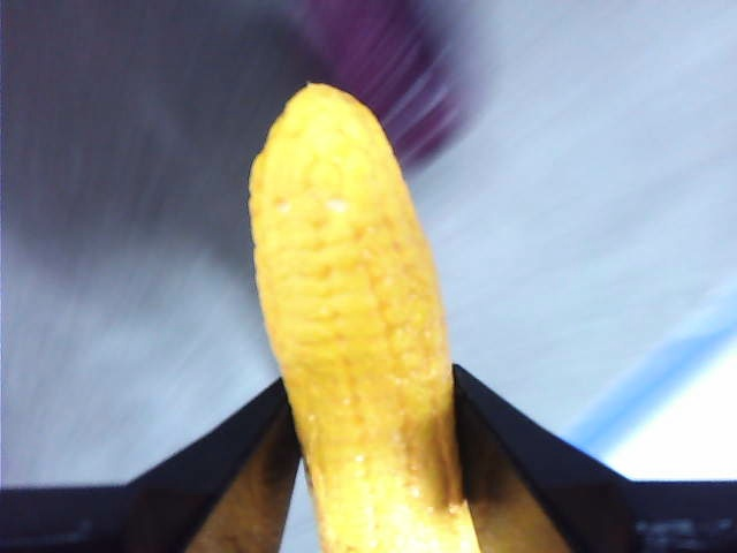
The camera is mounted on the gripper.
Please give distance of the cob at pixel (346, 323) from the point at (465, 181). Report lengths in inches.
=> Estimated: 4.1in.
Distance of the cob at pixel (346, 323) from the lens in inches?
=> The camera is 3.7in from the cob at pixel (346, 323).
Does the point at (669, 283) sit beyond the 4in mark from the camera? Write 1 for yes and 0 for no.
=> 1
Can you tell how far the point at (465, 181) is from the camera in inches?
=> Roughly 7.1in.
